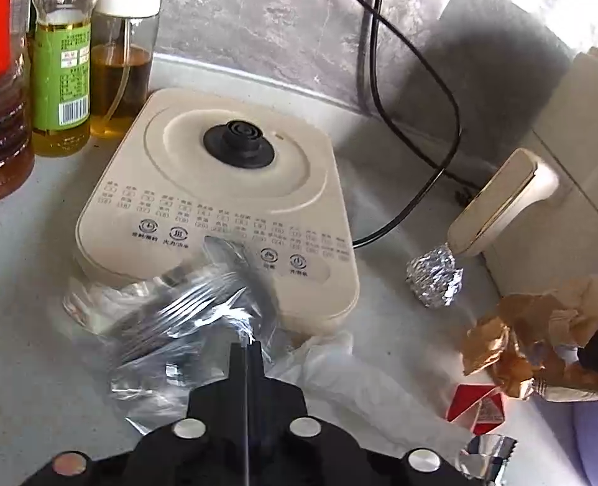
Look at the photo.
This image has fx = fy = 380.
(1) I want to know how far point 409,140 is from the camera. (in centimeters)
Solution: 40.0 centimeters
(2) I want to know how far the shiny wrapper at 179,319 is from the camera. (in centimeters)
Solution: 15.3 centimeters
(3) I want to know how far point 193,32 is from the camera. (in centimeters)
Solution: 30.1 centimeters
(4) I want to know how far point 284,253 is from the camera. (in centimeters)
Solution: 22.7 centimeters
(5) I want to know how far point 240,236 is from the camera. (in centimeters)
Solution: 22.3 centimeters
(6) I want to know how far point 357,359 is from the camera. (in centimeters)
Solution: 22.5 centimeters
